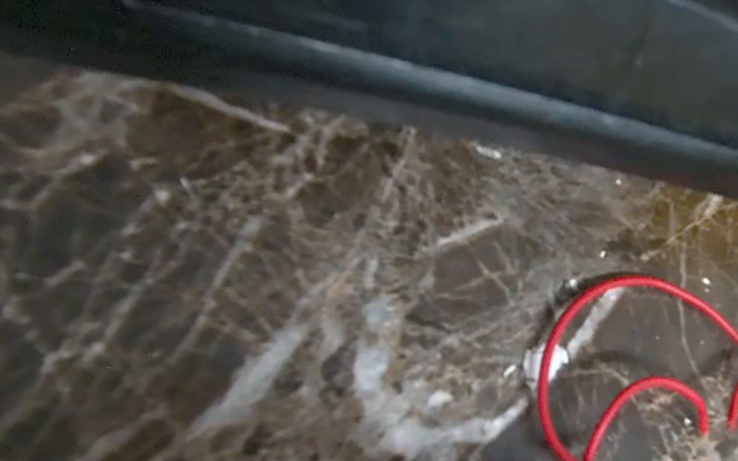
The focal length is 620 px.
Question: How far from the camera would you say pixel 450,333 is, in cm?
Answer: 10.8 cm

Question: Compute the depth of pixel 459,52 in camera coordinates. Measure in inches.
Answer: 3.1 in

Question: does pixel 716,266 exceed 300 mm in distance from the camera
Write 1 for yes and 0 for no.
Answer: 0

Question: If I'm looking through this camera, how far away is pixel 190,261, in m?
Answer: 0.101 m

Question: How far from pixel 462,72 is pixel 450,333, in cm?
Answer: 4.5 cm

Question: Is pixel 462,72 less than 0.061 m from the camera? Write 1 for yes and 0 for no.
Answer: 0

